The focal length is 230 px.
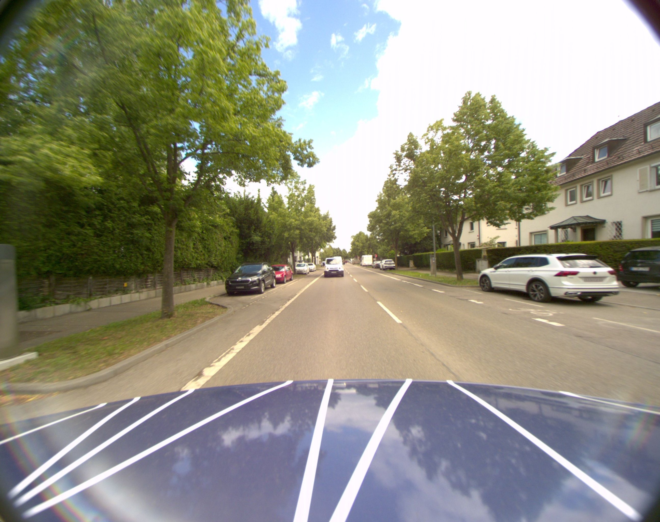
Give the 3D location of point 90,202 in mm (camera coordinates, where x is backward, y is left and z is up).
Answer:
(-7487, 7785, 1959)

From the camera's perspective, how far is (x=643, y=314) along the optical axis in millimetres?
6514

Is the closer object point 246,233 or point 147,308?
point 147,308

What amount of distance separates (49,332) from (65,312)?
60.4 inches

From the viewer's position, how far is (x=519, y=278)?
868 centimetres

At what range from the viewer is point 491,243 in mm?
27387

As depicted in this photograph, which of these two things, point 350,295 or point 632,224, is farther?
point 632,224

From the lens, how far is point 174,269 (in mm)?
11341

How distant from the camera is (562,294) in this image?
711 centimetres

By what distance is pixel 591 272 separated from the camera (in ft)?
23.2

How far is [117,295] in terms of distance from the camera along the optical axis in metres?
8.84

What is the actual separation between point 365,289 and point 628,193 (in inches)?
662

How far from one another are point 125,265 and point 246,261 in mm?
10846

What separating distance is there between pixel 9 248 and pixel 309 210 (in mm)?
17852

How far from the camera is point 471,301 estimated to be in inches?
352

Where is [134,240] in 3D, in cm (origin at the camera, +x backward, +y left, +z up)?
(-876, 744, 88)

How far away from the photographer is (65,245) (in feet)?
22.1

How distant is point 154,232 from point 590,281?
50.6 feet

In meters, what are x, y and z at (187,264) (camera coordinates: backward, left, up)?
(-12.14, 7.56, -0.06)

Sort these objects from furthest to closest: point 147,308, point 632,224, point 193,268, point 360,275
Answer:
point 360,275 > point 632,224 > point 193,268 > point 147,308

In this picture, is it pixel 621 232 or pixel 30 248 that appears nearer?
pixel 30 248

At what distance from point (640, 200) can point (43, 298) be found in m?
27.2

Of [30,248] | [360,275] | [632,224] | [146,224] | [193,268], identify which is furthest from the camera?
[360,275]
